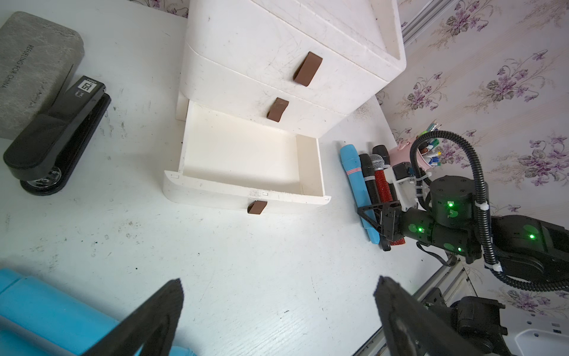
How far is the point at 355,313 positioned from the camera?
1.307 ft

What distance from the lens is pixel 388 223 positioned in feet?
1.379

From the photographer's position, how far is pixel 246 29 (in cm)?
20.3

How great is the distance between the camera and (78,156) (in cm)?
25.9

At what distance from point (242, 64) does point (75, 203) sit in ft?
0.856

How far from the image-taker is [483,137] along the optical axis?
2.004 feet

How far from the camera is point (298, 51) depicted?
0.227 meters

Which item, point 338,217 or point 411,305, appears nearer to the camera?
point 411,305

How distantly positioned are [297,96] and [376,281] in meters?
0.421

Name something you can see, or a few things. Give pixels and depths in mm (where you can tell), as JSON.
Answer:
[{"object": "black stapler", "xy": [55, 138], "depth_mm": 218}, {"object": "blue microphone", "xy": [354, 172], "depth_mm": 505}, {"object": "grey case", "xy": [27, 68]}]

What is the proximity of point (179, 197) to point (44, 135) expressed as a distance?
0.147 metres

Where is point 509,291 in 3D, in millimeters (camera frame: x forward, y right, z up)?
(600, 688, -326)

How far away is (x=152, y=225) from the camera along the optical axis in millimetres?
279

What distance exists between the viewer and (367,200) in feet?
1.613

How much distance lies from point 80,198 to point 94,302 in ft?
0.385

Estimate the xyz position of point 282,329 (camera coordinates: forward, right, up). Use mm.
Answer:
(319, 2, -230)

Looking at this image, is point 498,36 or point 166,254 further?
point 498,36
